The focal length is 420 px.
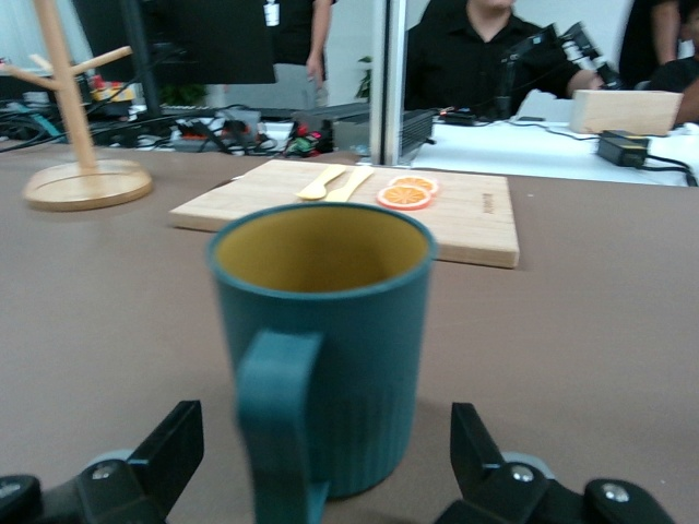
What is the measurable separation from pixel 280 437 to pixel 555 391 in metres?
0.166

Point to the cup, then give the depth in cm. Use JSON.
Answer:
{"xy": [360, 328], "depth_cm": 12.8}

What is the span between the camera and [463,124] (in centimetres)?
109.8

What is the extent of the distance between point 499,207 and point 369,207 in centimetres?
29.6

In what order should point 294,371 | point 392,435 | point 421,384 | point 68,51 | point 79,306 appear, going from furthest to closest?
1. point 68,51
2. point 79,306
3. point 421,384
4. point 392,435
5. point 294,371

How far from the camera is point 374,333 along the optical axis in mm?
131

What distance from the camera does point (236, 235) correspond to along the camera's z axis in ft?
0.536

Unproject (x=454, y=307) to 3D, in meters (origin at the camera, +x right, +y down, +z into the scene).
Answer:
(0.071, 0.028, 0.293)

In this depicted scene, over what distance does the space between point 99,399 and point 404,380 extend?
159 millimetres

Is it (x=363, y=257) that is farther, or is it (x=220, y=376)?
(x=220, y=376)

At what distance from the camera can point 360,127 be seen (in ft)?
2.420

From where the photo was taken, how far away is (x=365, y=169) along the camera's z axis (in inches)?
21.39

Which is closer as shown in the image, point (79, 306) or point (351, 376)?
point (351, 376)

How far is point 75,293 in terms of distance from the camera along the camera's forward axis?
306 mm

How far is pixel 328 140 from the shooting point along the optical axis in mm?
786

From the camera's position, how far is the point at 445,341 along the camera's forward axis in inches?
10.15

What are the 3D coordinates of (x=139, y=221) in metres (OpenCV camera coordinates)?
(-0.224, -0.048, 0.441)

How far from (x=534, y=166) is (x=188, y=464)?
70.8 cm
